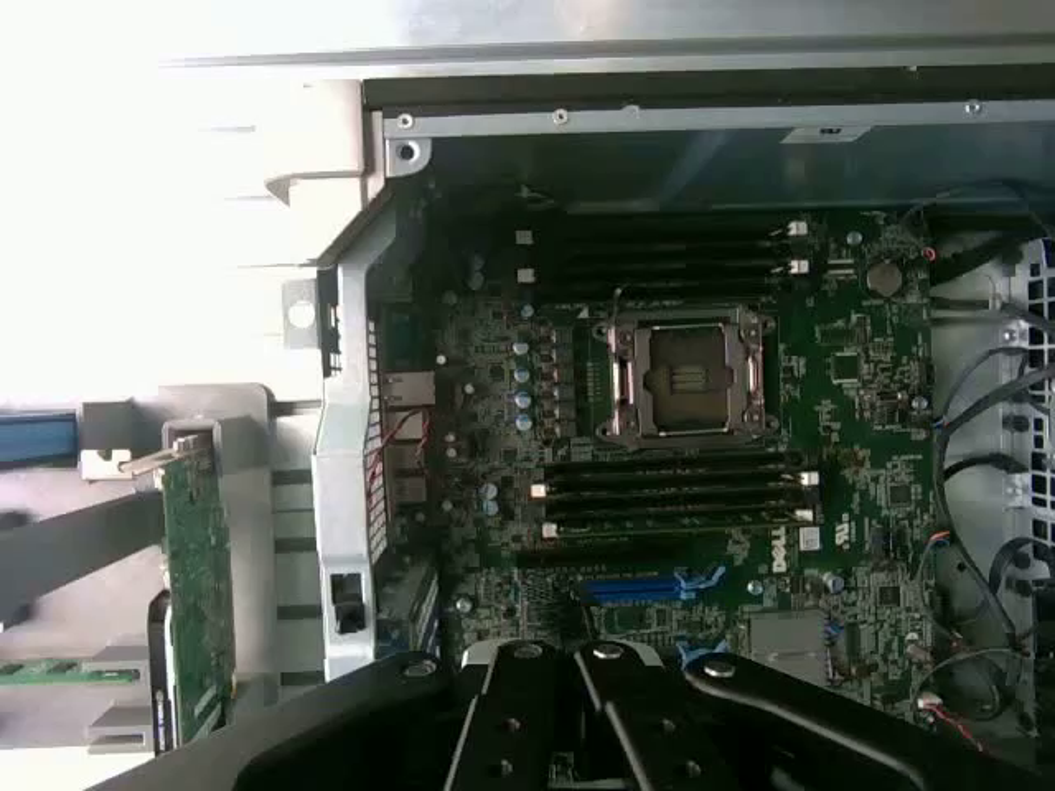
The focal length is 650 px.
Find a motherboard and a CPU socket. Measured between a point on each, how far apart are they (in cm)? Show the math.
Motherboard: at (656, 432), depth ≈ 35.8 cm
CPU socket: at (686, 366), depth ≈ 36.0 cm
Offset in the image plane ≈ 4.0 cm
Depth offset = 36.0 - 35.8 = 0.2 cm
Straight-line distance = √(offset in the image plane² + depth offset²) = √(4.0² + 0.2²) = 4.0 cm
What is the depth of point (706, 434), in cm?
36.0
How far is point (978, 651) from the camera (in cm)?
36.1
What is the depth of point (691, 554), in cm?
36.4
